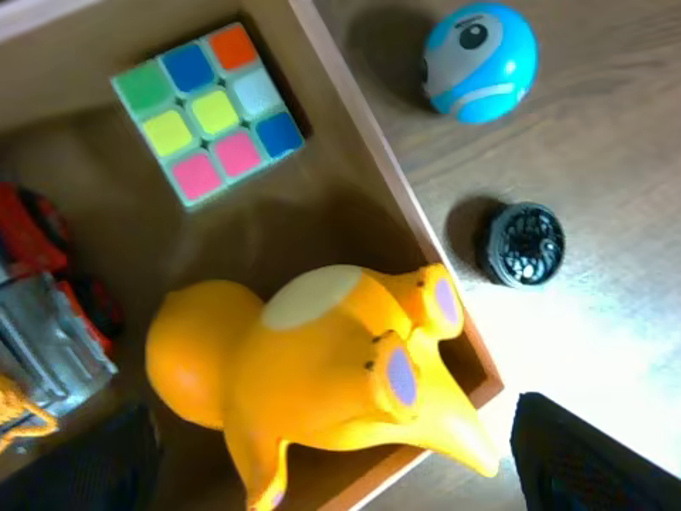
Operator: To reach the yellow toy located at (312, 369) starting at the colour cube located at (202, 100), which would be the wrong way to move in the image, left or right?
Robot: left
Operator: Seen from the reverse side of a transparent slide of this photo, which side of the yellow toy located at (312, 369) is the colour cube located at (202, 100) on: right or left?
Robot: right
